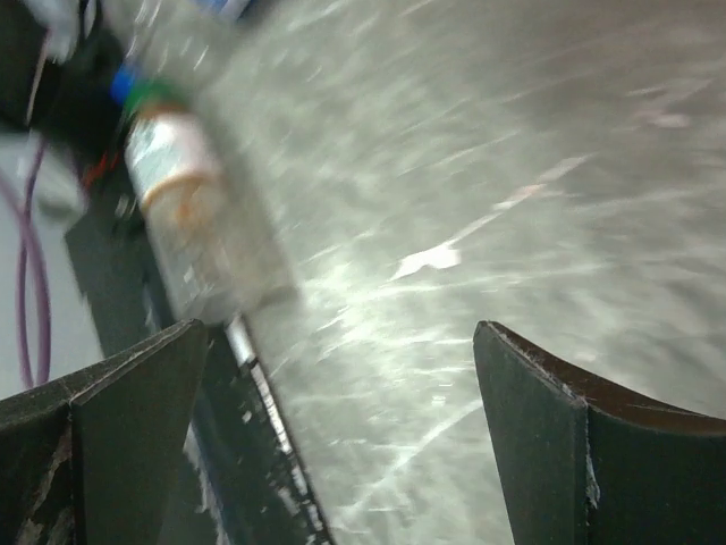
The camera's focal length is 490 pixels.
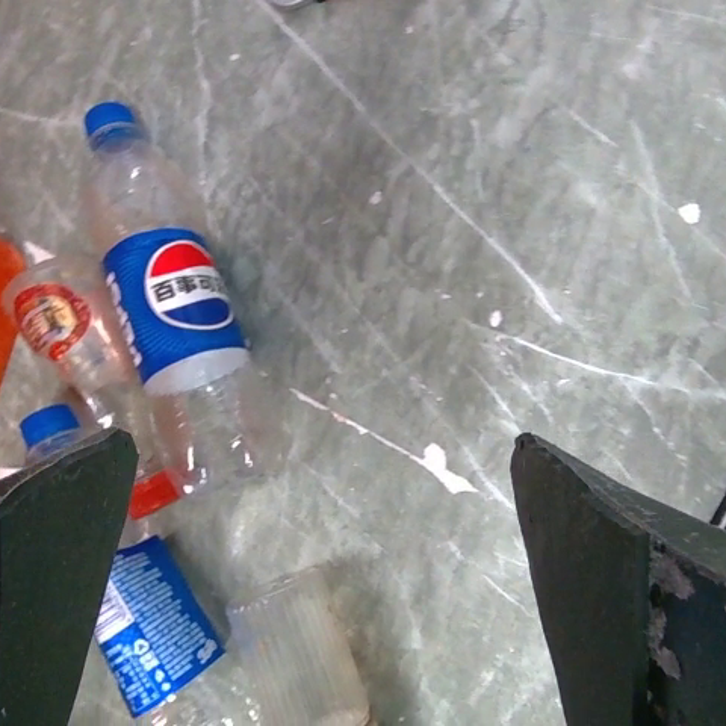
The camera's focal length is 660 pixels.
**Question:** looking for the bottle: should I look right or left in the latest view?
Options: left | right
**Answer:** left

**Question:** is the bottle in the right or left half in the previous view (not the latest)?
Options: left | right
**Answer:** left

